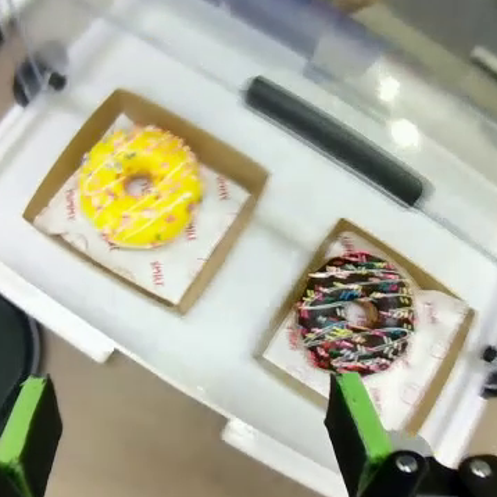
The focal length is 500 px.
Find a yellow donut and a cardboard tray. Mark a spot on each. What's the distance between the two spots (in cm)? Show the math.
Yellow donut: pixel (149, 154), depth ≈ 35.8 cm
Cardboard tray: pixel (226, 161), depth ≈ 38.2 cm
Gap in the image plane ≈ 5.6 cm
Depth gap = 38.2 - 35.8 = 2.4 cm
Distance = √(gap in the image plane² + depth gap²) = √(5.6² + 2.4²) = 6.1 cm
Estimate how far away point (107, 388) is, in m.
0.36
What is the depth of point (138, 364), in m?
0.36
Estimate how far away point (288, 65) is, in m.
0.22
